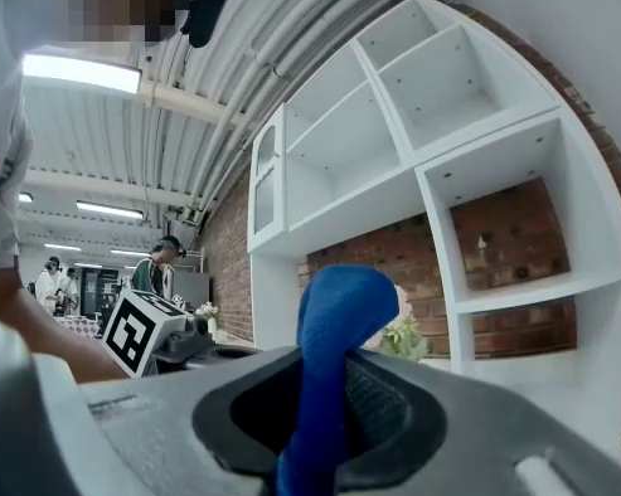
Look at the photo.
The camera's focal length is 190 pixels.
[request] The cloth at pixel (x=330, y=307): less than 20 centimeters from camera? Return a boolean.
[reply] true
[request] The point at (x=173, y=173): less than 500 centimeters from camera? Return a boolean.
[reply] true
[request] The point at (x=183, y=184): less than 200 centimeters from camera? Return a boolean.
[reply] false
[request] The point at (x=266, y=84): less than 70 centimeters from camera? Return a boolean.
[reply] false
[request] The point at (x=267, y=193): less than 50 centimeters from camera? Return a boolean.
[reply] false
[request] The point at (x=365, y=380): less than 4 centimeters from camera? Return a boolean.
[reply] false
